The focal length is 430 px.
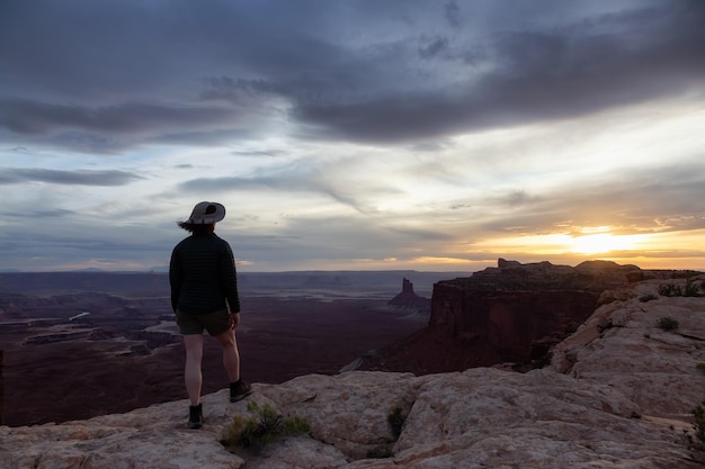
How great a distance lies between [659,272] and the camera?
65.3 feet

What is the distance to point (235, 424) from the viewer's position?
4.27m

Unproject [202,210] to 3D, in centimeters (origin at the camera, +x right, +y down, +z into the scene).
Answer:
(-176, -28, 497)

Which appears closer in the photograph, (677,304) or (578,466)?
(578,466)

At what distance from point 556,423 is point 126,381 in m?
52.3

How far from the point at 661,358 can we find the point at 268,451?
666 cm

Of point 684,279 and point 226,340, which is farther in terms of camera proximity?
point 684,279

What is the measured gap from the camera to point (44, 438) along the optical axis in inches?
184

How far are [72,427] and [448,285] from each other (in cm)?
4728

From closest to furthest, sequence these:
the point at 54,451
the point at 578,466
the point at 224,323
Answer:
the point at 578,466, the point at 54,451, the point at 224,323

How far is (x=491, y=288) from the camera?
44.7 metres

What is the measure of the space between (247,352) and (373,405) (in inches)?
2523

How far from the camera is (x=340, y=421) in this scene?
5.03 meters

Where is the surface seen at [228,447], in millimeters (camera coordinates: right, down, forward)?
(-1230, 2104, 4207)

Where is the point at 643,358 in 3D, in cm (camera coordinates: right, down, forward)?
(492, 209, 720)

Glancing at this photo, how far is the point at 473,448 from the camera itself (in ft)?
10.8

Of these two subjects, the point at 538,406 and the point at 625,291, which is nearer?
the point at 538,406

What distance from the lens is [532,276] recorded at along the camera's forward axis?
5175 centimetres

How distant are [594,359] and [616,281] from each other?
112 feet

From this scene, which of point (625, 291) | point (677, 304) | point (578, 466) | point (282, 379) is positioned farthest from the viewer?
point (282, 379)

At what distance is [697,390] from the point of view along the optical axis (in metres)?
5.66

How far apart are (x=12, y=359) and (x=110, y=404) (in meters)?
31.9

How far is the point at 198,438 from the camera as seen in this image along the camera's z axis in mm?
4191
